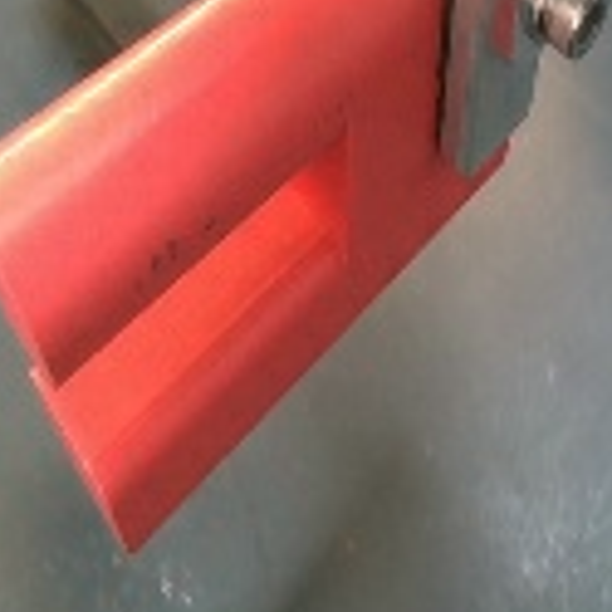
Question: How much distance separates the camera from the spot at pixel column 492, row 70 in inches?
Answer: 5.5 in

Question: Where along the depth axis is the spot at pixel column 501, row 12, counting from the camera in inches?
Answer: 5.1 in

Question: how far is the spot at pixel column 521, row 389 from the spot at pixel column 178, row 46 in real life
[inches]
Answer: 6.4 in

Question: Ranking the spot at pixel column 119, row 70 and the spot at pixel column 521, row 389 by distance from the camera, which comes out farther?
Answer: the spot at pixel column 521, row 389

Question: What is the true 3D distance from the spot at pixel column 501, row 12 to the spot at pixel column 119, row 70 in inches?
Answer: 2.6 in

Question: Quick one: depth of the spot at pixel column 75, row 266 in inches?
Answer: 4.0 in

